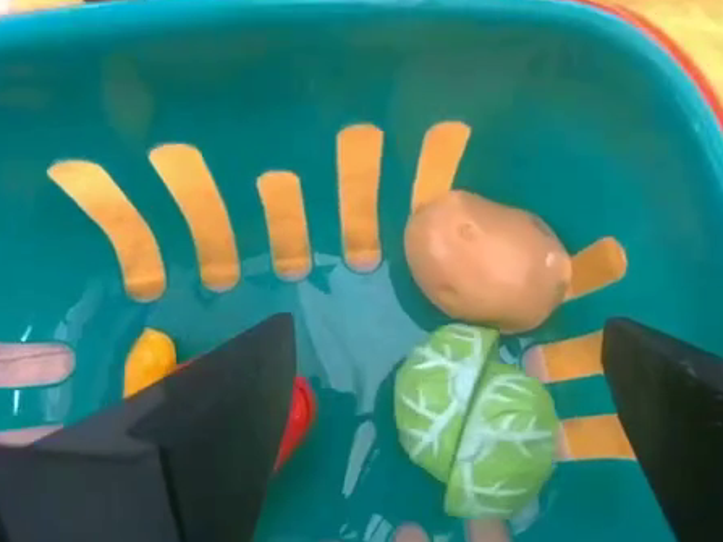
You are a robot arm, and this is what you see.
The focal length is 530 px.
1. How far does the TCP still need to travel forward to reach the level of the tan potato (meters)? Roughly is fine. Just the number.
0.07
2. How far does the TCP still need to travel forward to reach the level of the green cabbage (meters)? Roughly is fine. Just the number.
0.04
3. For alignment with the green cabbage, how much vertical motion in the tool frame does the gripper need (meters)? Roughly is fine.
0.05 down
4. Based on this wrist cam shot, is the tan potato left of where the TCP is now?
No.
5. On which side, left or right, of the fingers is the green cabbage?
right
